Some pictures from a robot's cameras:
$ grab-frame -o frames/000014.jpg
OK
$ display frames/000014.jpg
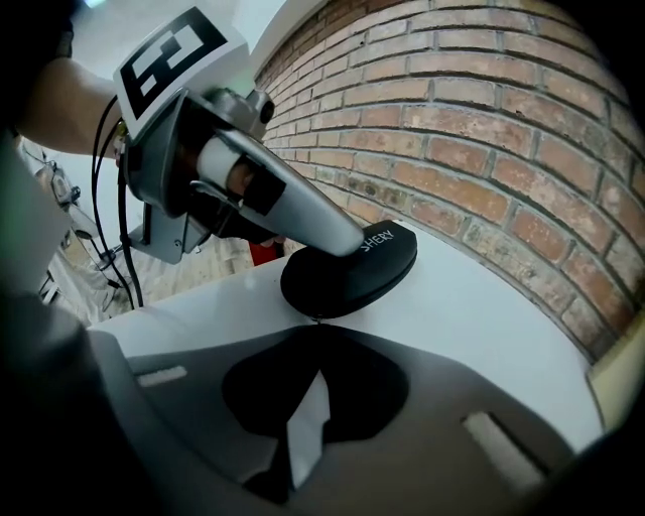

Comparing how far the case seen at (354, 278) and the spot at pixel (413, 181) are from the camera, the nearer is the case seen at (354, 278).
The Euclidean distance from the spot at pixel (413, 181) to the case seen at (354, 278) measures 28.0 centimeters.
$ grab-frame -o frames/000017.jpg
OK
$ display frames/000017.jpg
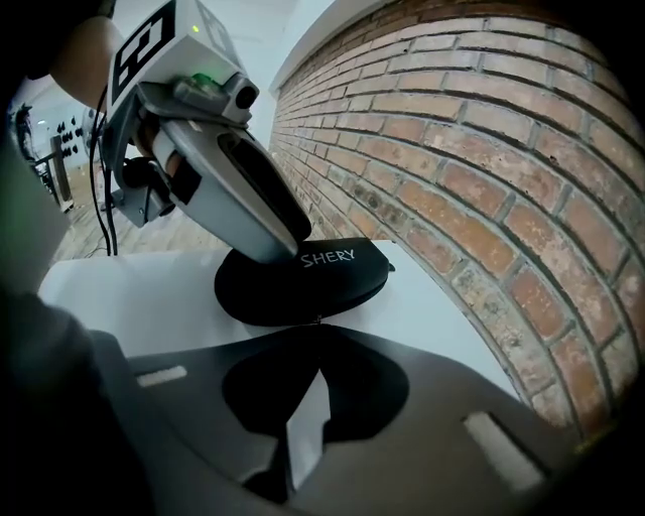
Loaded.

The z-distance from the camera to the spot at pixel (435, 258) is 22.4 centimeters.
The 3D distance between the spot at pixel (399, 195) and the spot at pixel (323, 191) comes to 33.4 centimeters.
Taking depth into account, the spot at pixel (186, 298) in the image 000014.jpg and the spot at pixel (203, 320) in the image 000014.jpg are 4.1 centimeters apart.
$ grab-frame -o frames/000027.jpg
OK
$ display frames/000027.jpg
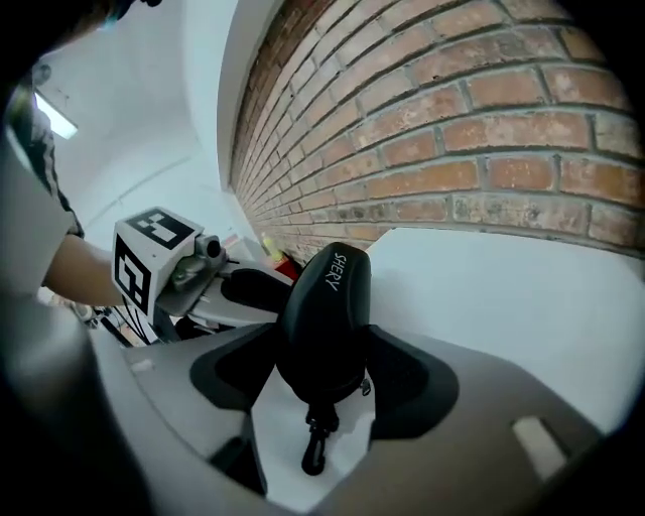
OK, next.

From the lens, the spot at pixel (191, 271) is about 10.6 centimeters away.
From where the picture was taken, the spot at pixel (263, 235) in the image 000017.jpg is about 6.8 centimeters away.
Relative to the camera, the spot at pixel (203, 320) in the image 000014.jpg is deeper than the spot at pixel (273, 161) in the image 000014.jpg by 5.6 centimeters.
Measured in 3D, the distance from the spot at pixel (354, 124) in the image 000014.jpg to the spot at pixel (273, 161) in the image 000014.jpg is 41.2 centimeters.
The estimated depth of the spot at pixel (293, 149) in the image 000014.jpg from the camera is 60.0 centimeters.
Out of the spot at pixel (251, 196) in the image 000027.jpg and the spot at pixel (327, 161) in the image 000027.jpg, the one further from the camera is the spot at pixel (251, 196) in the image 000027.jpg.
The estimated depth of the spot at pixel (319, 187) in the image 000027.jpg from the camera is 47.6 centimeters.
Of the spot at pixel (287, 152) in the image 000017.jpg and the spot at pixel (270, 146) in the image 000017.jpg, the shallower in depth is the spot at pixel (287, 152) in the image 000017.jpg.
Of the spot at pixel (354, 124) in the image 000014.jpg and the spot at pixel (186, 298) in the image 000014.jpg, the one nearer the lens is the spot at pixel (186, 298) in the image 000014.jpg.
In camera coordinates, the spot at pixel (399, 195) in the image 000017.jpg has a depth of 27.9 centimeters.
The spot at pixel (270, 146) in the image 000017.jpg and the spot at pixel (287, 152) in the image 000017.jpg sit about 100.0 centimeters from each other.
